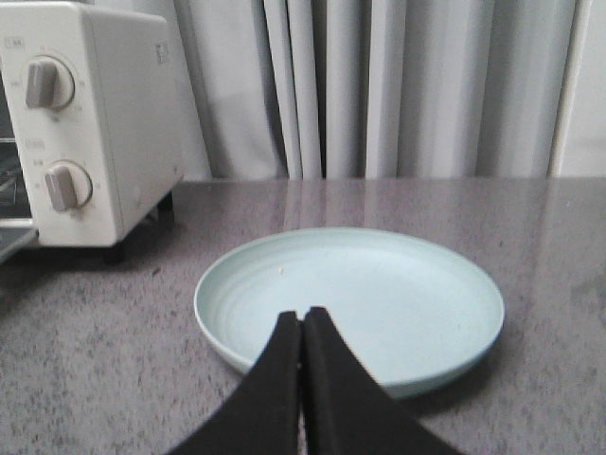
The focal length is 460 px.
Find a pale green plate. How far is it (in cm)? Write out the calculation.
Location: (418, 312)
Endpoints: (198, 283), (498, 331)
Span in pixels = sqrt((498 - 198)**2 + (331 - 283)**2) = 304 px
Real span ~ 19.1 cm
Depth = focal length * real span / span in pixels = 460 * 19.1 / 304 = 28.9 cm
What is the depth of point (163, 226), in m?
0.49
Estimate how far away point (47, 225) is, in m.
0.37
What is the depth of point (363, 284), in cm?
35.5
